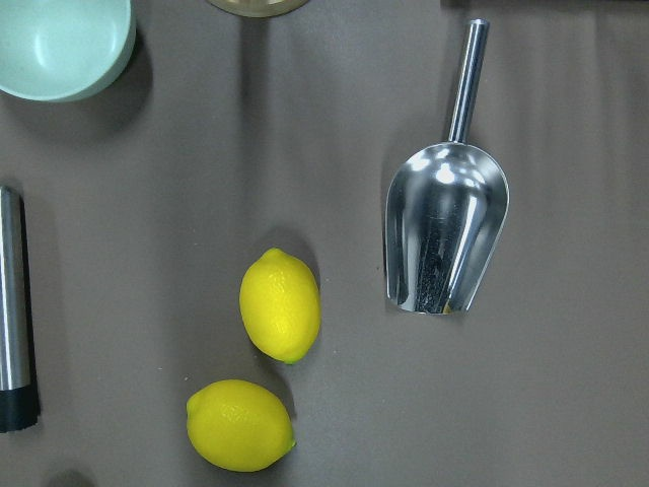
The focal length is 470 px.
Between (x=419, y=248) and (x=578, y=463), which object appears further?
(x=578, y=463)

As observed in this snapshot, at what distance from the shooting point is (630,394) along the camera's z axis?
1.368 ft

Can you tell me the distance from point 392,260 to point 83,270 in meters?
0.272

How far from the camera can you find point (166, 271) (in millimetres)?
415

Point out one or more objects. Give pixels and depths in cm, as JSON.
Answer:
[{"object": "metal scoop", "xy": [446, 238], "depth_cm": 38.6}, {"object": "lemons", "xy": [281, 305], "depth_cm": 35.7}]

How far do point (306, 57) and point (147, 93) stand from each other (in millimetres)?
143

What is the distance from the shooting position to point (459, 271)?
391mm

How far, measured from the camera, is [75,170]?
0.413 meters

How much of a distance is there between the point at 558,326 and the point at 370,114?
0.251m

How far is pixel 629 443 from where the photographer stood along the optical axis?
16.45 inches

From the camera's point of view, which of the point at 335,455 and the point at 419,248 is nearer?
the point at 419,248

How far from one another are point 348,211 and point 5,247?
0.293m

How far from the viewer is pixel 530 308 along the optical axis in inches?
16.36

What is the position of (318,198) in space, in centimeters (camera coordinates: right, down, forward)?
(-0.6, -3.9, 41.4)

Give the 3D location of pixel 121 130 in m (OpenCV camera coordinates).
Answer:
(-0.180, -0.098, 0.413)

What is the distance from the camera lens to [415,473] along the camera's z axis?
41.9 centimetres

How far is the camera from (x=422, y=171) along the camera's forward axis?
37.4 centimetres

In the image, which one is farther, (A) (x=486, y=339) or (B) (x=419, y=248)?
(A) (x=486, y=339)
